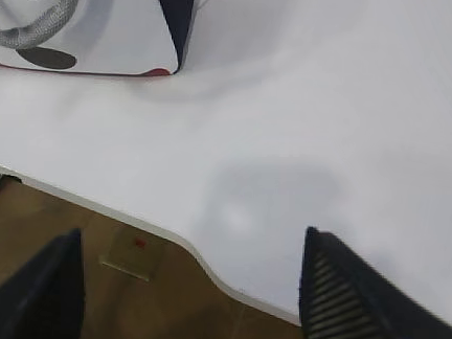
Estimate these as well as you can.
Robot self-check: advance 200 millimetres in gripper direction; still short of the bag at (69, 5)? Yes
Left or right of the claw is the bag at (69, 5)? Left
